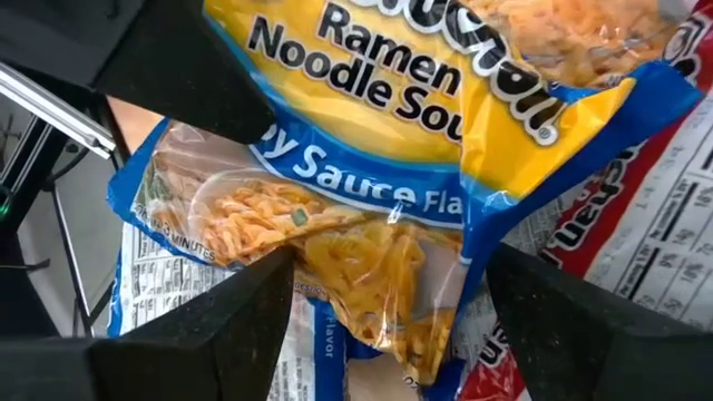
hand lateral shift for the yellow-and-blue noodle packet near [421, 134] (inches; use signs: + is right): 0.2
